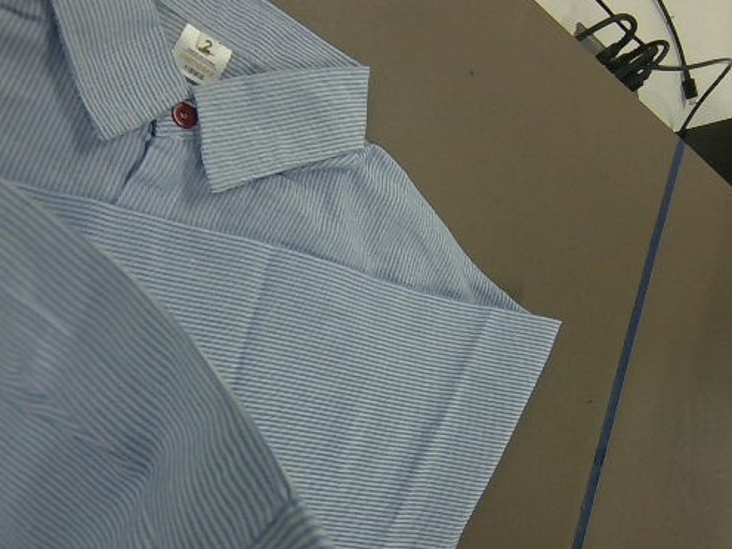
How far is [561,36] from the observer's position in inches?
19.75

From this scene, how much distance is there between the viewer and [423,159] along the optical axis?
0.423 metres

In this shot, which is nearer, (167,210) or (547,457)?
(167,210)

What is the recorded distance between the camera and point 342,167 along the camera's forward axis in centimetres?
37.9

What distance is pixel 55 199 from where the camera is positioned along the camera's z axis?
0.971 feet

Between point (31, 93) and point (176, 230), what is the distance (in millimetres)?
85

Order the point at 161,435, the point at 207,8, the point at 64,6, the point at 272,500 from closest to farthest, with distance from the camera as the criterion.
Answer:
the point at 272,500 → the point at 161,435 → the point at 64,6 → the point at 207,8

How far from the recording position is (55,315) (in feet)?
0.685

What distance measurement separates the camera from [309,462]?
0.355 meters

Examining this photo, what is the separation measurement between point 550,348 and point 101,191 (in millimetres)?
277

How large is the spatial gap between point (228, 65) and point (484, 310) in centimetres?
20.4

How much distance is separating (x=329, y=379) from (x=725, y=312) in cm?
40.6

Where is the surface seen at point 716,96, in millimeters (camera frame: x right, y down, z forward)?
(395, -200, 805)

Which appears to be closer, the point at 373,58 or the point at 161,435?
the point at 161,435

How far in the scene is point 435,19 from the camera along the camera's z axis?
43.5 cm

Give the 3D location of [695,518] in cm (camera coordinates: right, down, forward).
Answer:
(26.8, 19.9, 56.4)

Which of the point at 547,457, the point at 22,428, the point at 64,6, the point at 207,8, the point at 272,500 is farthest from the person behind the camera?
the point at 547,457

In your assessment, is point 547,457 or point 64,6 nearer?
point 64,6

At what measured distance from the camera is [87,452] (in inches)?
8.65

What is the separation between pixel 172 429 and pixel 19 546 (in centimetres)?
9.8

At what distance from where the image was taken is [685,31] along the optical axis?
77.7cm

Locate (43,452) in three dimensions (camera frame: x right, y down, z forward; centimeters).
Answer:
(-11.0, 6.0, 22.6)

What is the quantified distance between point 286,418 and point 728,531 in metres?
0.449
